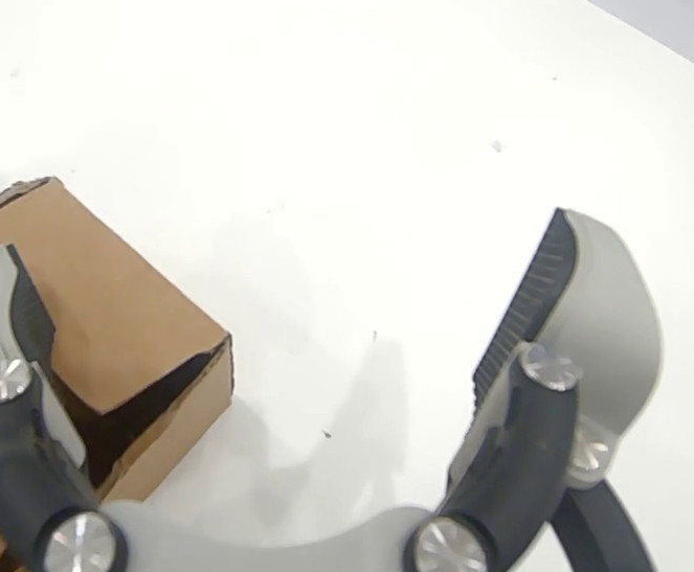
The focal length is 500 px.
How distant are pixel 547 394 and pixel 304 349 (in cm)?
15.1

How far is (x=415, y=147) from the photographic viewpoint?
28.5 centimetres

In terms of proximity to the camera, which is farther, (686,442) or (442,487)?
(686,442)

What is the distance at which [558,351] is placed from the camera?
84 millimetres

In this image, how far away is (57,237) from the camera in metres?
0.139

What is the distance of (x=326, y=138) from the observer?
0.274m

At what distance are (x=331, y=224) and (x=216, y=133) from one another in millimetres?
81

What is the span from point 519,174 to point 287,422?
0.188 meters

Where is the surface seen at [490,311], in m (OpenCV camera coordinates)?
(0.067, 0.010, 0.252)

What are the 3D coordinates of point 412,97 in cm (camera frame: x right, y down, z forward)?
(4.3, -11.4, 30.2)

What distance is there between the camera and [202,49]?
0.283m

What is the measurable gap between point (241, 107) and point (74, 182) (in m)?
0.101

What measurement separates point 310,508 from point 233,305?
85mm

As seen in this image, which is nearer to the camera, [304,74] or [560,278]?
[560,278]

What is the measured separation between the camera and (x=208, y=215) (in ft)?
0.780

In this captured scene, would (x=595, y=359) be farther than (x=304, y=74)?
No

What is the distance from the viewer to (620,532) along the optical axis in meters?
0.082

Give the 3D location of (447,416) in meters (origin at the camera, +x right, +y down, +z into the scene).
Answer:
(0.042, 0.052, 0.226)

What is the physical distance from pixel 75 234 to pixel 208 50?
194 millimetres

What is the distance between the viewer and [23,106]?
0.238m

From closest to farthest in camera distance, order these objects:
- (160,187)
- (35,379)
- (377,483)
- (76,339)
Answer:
(35,379) < (76,339) < (377,483) < (160,187)

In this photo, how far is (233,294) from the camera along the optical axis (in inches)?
8.87

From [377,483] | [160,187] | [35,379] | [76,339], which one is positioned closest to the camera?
[35,379]
